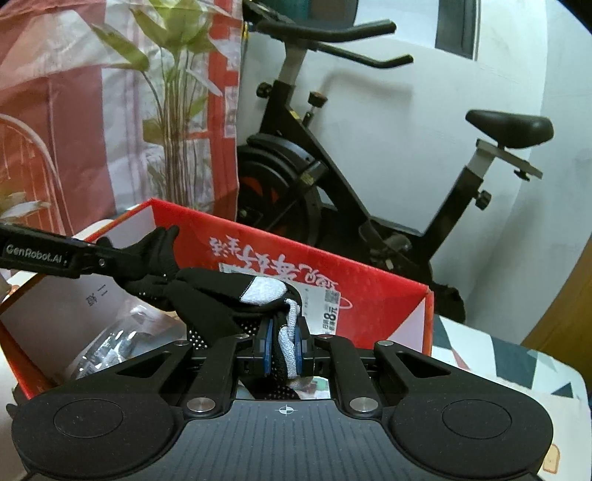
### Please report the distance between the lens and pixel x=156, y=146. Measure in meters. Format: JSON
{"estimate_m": 0.531}

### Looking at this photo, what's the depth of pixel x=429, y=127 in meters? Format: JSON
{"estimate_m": 0.776}

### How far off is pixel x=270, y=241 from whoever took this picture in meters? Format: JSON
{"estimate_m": 0.244}

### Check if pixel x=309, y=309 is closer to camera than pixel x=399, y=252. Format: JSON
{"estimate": true}

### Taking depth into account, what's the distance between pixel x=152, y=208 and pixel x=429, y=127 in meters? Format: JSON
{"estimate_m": 0.901}

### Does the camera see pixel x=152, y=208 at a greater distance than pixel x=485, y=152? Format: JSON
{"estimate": false}

